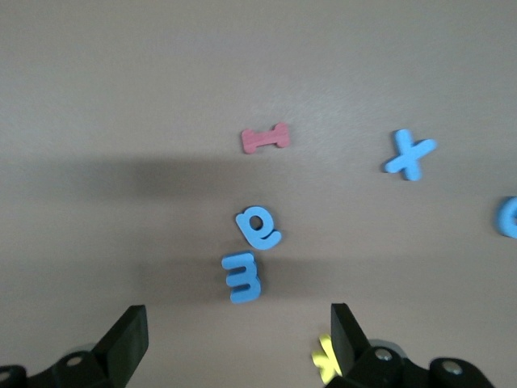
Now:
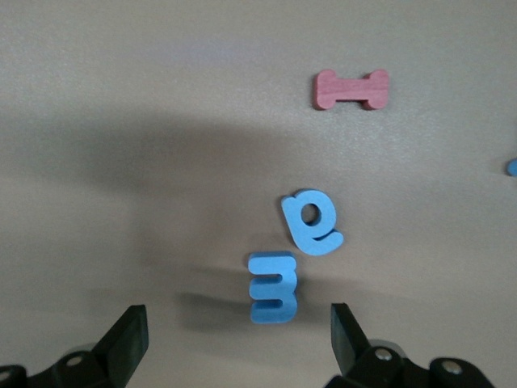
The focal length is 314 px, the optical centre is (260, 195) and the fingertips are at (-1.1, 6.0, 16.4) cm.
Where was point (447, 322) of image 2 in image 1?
[370, 279]
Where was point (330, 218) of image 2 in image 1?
[269, 223]
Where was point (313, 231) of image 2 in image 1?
[260, 233]
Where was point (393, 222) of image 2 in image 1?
[314, 218]
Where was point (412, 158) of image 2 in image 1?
[317, 173]
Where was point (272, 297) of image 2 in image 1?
[242, 282]
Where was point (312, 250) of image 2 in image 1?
[262, 246]
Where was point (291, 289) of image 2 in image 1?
[254, 275]
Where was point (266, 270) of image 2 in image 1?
[234, 265]
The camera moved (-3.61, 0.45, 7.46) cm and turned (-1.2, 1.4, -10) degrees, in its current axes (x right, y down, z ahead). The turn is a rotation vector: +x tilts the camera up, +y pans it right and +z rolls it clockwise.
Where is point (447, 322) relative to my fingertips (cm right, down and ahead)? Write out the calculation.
Same point in image 1: (370, 279)
Lens distortion: small
Corrected for the turn = (370, 279) rotated by (1.2, -1.4, 10) degrees = (345, 288)
Disparity in x = 345 - 447 = -102 px
Pixels from centre = 345 - 260 = 85 px
Depth = (focal length * move right - pixels from centre * move ahead) / disparity = (314 * (-3.61) - 85 * 7.46) / (-102) = (-1133.54 - 634.1) / (-102) = -1767.64 / (-102) = 17.3 cm
Right of the camera ≈ 10.5 cm
Down from the camera ≈ 7.1 cm
From the fingertips = (right, down, depth) - fingertips = (10.5, 7.1, 17.3) - (-1.1, 6.0, 16.4) = (11.6, 1.1, 0.9) cm
Is that point where the fingertips would close? no
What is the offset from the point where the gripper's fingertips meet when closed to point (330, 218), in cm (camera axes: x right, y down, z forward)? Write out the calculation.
Same point in image 1: (269, 223)
Lens distortion: small
Corrected for the turn = (269, 223) rotated by (1.2, -1.4, 10) degrees = (257, 217)
Disparity in x = 257 - 330 = -73 px
Pixels from centre = 257 - 260 = -3 px
Depth = (focal length * move right - pixels from centre * move ahead) / disparity = (314 * (-3.61) - (-3) * 7.46) / (-73) = (-1133.54 - (-22.38)) / (-73) = -1111.16 / (-73) = 15.2 cm
Right of the camera = (x - centre x) * depth / focal length = (330 - 260) * 15.2 / 314 = 3.4 cm
Down from the camera = (y - centre y) * depth / focal length = (218 - 195) * 15.2 / 314 = 1.1 cm
From the fingertips = (right, down, depth) - fingertips = (3.4, 1.1, 15.2) - (-1.1, 6.0, 16.4) = (4.5, -4.9, -1.2) cm
Is that point where the fingertips would close? no
